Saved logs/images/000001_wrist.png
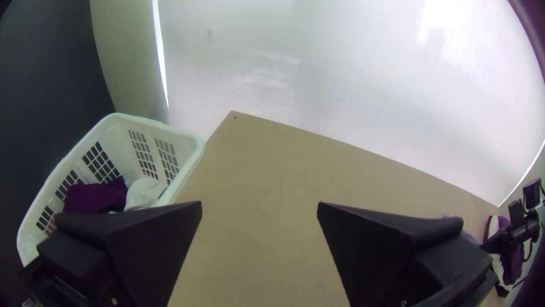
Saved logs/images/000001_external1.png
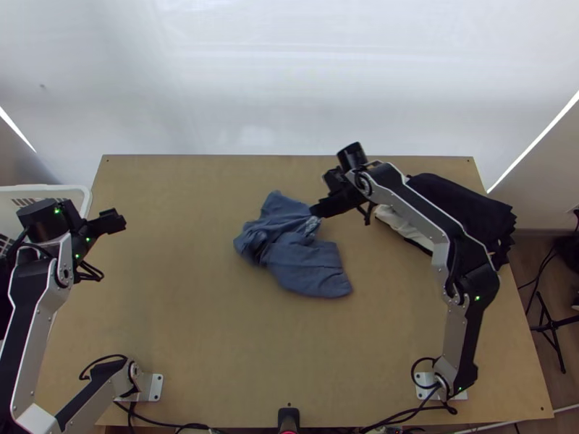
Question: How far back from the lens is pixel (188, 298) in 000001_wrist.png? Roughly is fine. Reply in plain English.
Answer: From the lens, pixel (188, 298) in 000001_wrist.png is about 21 cm away.

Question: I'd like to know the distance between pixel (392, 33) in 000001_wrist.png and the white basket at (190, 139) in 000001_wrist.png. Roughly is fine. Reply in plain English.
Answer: Going straight from pixel (392, 33) in 000001_wrist.png to the white basket at (190, 139) in 000001_wrist.png covers 56 cm.

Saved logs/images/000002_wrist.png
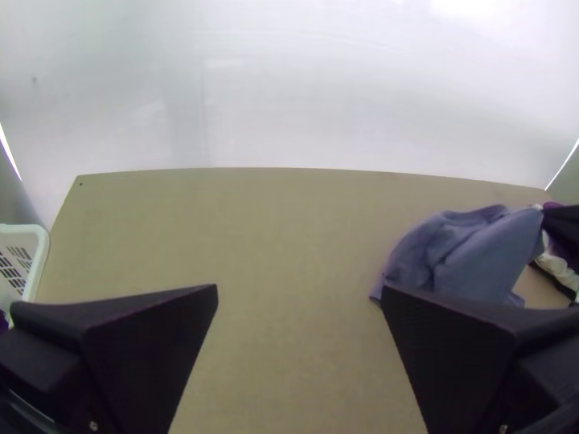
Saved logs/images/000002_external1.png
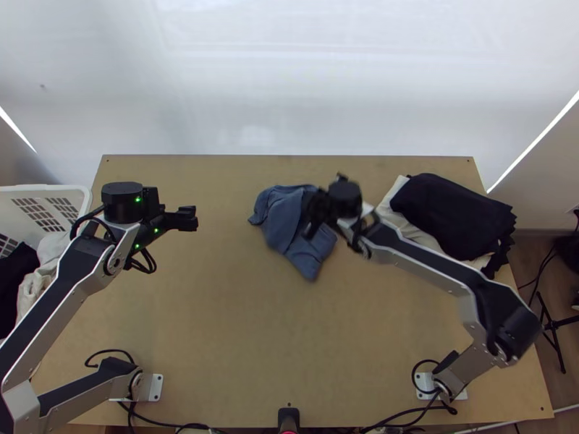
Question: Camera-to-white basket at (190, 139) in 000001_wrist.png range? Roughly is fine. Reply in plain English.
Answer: Along the camera's viewing axis, the white basket at (190, 139) in 000001_wrist.png is 42 cm out.

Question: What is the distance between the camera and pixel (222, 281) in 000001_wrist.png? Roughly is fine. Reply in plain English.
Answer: Looking through the camera, pixel (222, 281) in 000001_wrist.png is about 24 cm away.

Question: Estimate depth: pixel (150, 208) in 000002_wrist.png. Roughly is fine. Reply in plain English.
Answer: The camera depth at pixel (150, 208) in 000002_wrist.png is 39 cm.

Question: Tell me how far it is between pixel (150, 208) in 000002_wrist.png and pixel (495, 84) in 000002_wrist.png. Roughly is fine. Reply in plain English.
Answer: From pixel (150, 208) in 000002_wrist.png to pixel (495, 84) in 000002_wrist.png it is 77 cm.

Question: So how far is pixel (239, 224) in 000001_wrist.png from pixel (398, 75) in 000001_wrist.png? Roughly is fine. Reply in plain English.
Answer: From pixel (239, 224) in 000001_wrist.png to pixel (398, 75) in 000001_wrist.png it is 53 cm.

